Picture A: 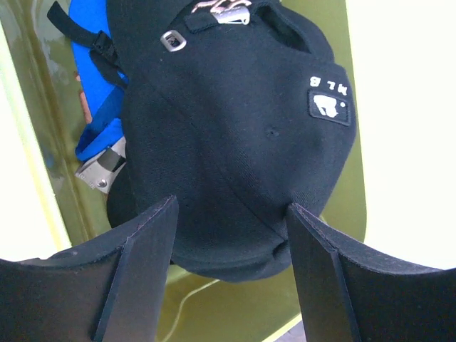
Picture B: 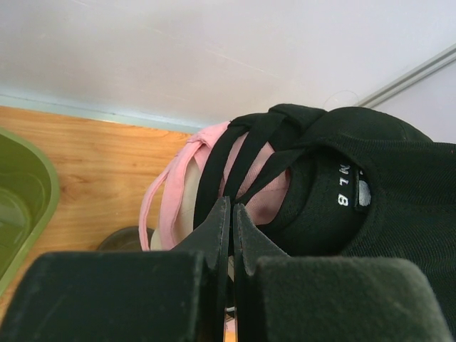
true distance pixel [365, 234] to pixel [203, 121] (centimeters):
65.7
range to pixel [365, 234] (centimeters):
12.4
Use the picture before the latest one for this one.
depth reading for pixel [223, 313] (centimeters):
27.0
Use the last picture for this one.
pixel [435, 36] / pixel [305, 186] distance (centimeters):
69.5
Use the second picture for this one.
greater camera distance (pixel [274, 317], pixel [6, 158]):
pixel [6, 158]
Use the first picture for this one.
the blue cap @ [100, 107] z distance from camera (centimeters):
23.7
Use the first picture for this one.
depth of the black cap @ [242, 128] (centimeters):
14.2
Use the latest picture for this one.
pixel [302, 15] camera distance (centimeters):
48.4
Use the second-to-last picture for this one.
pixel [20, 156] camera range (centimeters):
14.4
